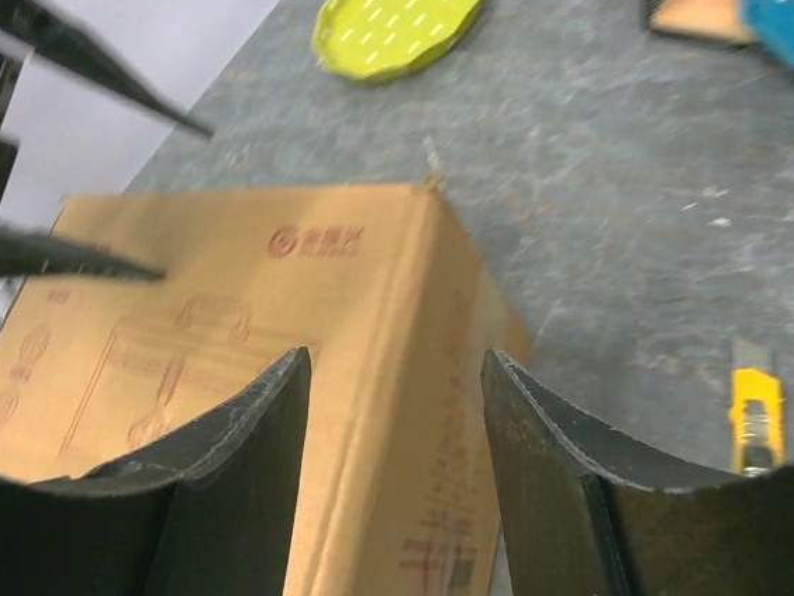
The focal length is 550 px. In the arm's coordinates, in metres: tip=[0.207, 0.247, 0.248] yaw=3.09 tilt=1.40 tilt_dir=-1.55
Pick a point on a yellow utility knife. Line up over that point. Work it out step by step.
Yellow utility knife: pixel (755, 413)
Going straight down, the gripper lands at: (558, 492)
Error right in the picture: about 0.116 m
Error up in the picture: about 0.031 m
Picture right, in the arm's axes = (cos(yaw), sin(yaw)) = (cos(3.09), sin(3.09)) = (-0.999, 0.052)
Picture up, in the arm's axes = (-sin(yaw), cos(yaw)) = (-0.052, -0.999)
Move = error right * picture right + error up * picture up = 0.116 * (-0.999, 0.052) + 0.031 * (-0.052, -0.999) = (-0.117, -0.025) m
New position = tip + move = (0.207, 0.247) + (-0.117, -0.025) = (0.090, 0.222) m
Distance to move = sqrt((-0.117)^2 + (-0.025)^2) = 0.120 m
Lined up before the move (within 0.02 m)? 0.120 >= 0.02, so no
